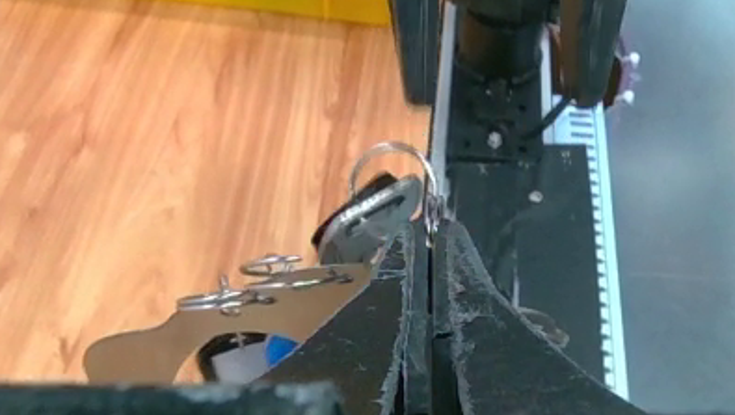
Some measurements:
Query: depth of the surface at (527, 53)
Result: 58.5 centimeters
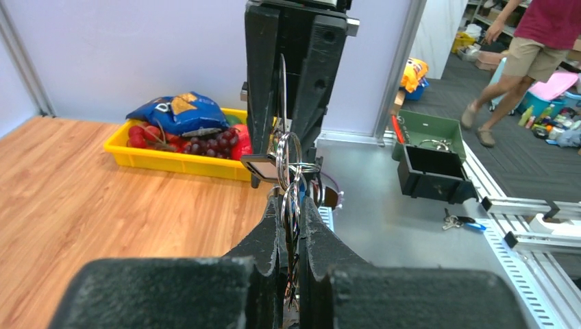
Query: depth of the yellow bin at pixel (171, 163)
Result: 68.5 centimeters
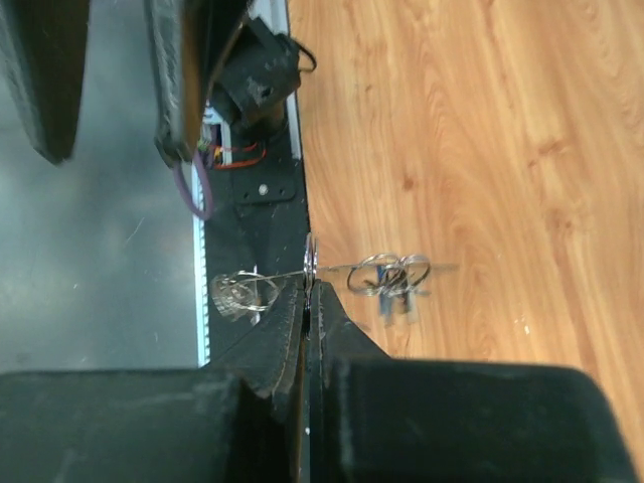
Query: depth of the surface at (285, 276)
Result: 46.3 centimeters
